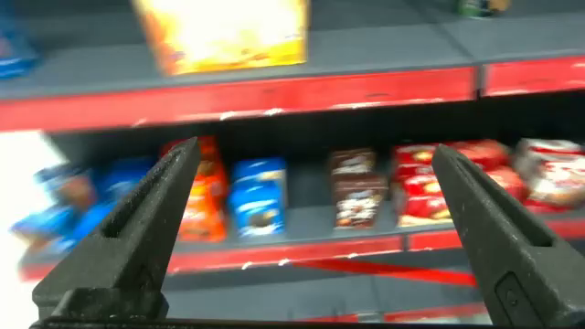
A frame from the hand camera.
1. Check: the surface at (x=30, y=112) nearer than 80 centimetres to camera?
yes
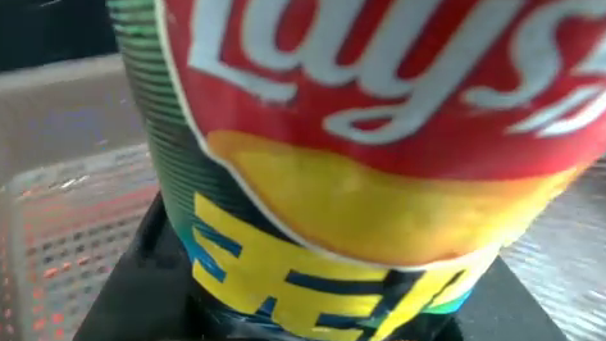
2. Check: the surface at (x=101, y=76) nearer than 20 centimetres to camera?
no
